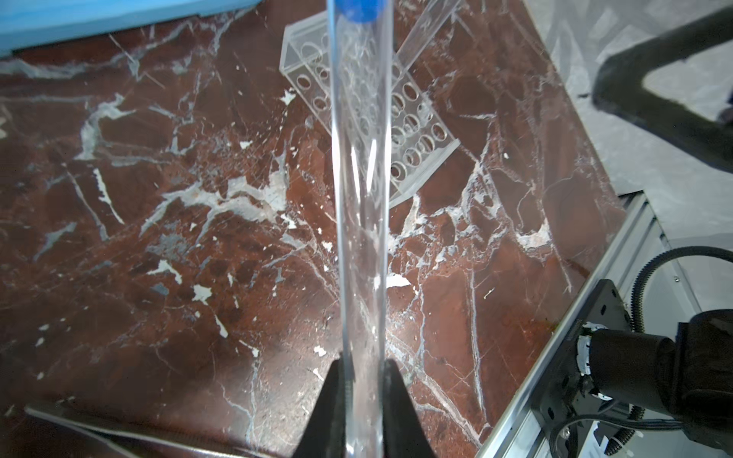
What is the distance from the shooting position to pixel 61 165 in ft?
0.45

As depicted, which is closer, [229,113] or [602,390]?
[229,113]

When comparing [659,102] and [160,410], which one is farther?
[160,410]

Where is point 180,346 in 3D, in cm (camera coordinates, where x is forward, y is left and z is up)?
(14.5, 10.4, -6.3)

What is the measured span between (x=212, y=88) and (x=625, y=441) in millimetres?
523

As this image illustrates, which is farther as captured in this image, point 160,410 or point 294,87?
point 294,87

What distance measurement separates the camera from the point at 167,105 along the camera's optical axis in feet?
0.53

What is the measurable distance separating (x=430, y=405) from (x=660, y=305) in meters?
0.43

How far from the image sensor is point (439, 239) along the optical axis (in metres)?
0.23

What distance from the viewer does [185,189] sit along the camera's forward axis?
0.521ft

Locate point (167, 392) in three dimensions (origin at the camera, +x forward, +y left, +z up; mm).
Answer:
(139, 107, -83)

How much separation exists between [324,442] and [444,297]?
0.18 meters

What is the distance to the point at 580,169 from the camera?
1.184 ft

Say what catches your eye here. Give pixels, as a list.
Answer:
- long clear blue-capped test tube [359,198]

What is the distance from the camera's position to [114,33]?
157 millimetres

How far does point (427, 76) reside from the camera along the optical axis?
0.868 feet

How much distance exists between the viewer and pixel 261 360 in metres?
0.16

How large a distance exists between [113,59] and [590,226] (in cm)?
50.3
